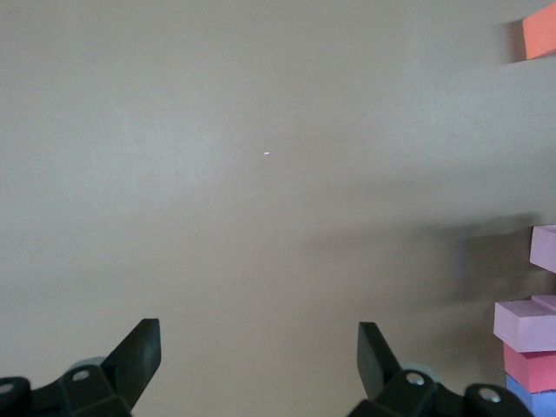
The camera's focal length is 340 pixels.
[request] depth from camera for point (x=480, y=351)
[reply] 58.7 centimetres, roughly.
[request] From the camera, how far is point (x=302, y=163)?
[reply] It's roughly 54.1 centimetres from the lens.
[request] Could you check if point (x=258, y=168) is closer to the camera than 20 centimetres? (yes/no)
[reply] no
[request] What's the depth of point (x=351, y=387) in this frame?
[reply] Approximately 59.4 centimetres.
